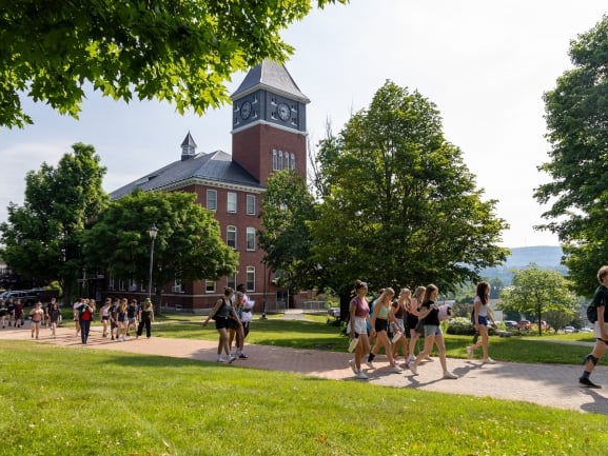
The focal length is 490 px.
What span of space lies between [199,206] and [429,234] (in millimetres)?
23447

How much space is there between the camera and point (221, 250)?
122ft

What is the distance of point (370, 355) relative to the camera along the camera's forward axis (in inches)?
446

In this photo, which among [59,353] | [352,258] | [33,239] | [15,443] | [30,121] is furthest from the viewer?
[33,239]

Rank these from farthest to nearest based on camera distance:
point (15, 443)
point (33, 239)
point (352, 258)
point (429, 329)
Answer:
point (33, 239)
point (352, 258)
point (429, 329)
point (15, 443)

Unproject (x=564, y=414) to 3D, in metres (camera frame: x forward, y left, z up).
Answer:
(6.21, -3.25, -2.33)

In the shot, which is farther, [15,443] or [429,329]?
[429,329]

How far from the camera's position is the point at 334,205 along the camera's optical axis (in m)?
20.7

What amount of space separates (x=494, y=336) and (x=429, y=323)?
1224cm

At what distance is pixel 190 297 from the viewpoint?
44.6m

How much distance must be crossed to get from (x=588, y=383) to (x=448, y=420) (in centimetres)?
449

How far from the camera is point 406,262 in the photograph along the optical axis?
18.3 m

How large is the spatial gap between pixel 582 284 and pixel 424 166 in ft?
33.1

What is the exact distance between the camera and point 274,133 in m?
53.7

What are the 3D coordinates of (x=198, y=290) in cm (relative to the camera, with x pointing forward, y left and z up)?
(4473, 971, -573)

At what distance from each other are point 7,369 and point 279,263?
27447 millimetres

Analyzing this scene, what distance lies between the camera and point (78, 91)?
6021 millimetres

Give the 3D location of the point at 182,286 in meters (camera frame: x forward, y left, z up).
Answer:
(45.72, 11.42, -5.56)

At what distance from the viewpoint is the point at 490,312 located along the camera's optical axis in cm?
1158

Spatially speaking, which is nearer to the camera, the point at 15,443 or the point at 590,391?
the point at 15,443

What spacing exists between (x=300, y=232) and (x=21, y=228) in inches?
994

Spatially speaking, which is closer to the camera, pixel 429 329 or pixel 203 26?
pixel 203 26

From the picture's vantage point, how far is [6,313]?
89.2 feet
